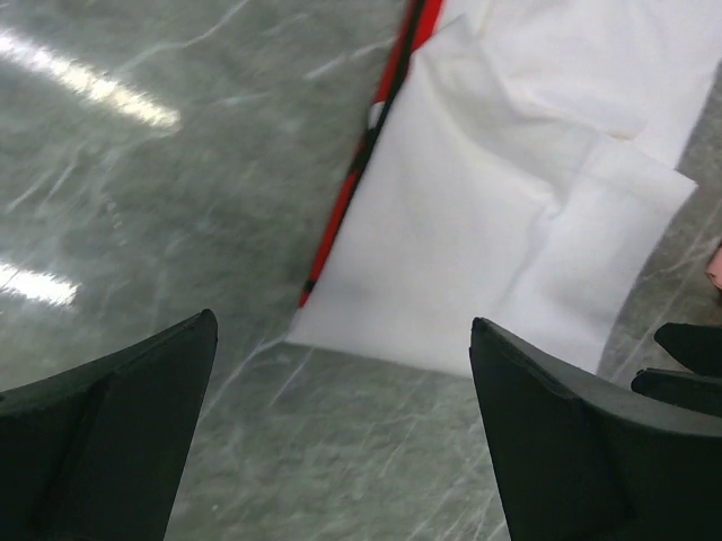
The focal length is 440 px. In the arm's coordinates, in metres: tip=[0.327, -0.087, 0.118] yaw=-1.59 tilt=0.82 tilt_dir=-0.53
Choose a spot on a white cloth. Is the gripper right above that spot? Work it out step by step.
White cloth: at (520, 192)
Where the gripper would land: (261, 271)
Error right in the image ≈ 0.155 m
Error up in the image ≈ 0.044 m
Image right, in the arm's axes = (cos(yaw), sin(yaw)) = (cos(-1.59), sin(-1.59)) = (-0.019, -1.000)
Image up, in the arm's axes = (-sin(yaw), cos(yaw)) = (1.000, -0.019)
Move = error right * image right + error up * image up = 0.155 * (-0.019, -1.000) + 0.044 * (1.000, -0.019) = (0.041, -0.156) m
Target = tip + move = (0.327, -0.087) + (0.041, -0.156) = (0.368, -0.243) m
Length of the move = sqrt(0.041^2 + (-0.156)^2) = 0.161 m
Lined up (within 0.02 m)? 0.161 >= 0.02, so no
